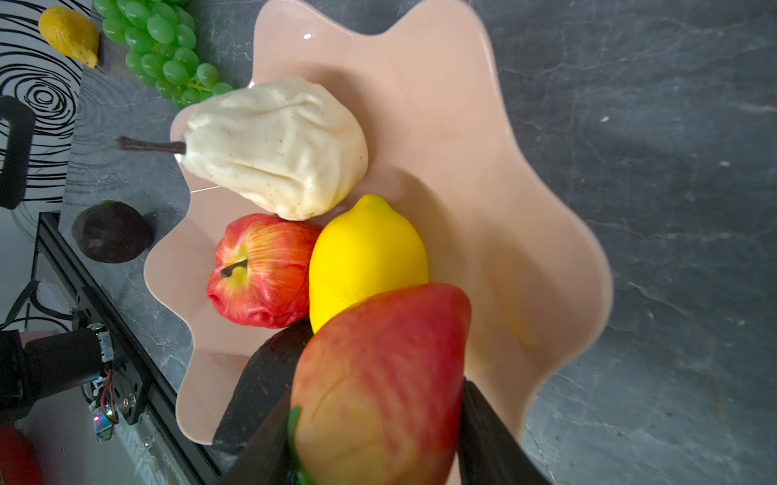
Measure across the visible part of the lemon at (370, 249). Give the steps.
True size ≈ 5.6 cm
Endpoints: (309, 277), (415, 230)
Apparent size = √((415 - 309)² + (277 - 230)²) = 116 px
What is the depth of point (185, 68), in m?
0.242
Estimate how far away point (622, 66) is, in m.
0.128
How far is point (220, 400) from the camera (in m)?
0.180
